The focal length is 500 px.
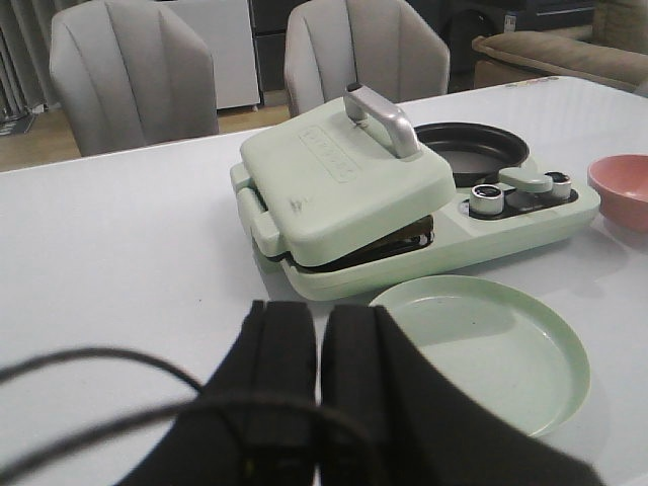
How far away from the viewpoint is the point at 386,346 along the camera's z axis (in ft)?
0.312

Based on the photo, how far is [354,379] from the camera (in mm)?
91

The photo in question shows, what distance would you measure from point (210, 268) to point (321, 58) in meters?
0.998

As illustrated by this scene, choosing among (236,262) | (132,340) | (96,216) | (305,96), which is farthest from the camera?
(305,96)

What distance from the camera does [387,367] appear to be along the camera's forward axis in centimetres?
9.0

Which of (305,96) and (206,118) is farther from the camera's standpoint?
(206,118)

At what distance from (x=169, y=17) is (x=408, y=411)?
178.2 cm

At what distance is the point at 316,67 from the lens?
140.1 centimetres

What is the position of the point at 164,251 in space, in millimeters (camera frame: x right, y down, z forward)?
(-193, 37, 598)

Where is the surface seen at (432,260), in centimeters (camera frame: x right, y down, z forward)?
(10.3, 3.8, 47.6)

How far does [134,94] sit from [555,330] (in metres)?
1.585

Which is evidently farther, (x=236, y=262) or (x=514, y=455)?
(x=236, y=262)

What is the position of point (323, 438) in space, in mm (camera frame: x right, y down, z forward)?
(0, 34, 78)

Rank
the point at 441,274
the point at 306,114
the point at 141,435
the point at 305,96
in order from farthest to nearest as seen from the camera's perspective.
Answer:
the point at 305,96 → the point at 306,114 → the point at 441,274 → the point at 141,435

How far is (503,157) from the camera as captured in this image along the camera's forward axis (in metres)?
0.632

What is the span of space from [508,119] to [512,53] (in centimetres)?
102.2

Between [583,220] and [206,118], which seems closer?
[583,220]

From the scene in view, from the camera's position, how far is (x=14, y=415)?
0.400 m

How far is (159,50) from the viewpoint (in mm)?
1640

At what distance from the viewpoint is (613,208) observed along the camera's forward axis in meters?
0.553

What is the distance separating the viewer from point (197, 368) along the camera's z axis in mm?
434

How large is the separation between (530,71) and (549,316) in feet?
4.971
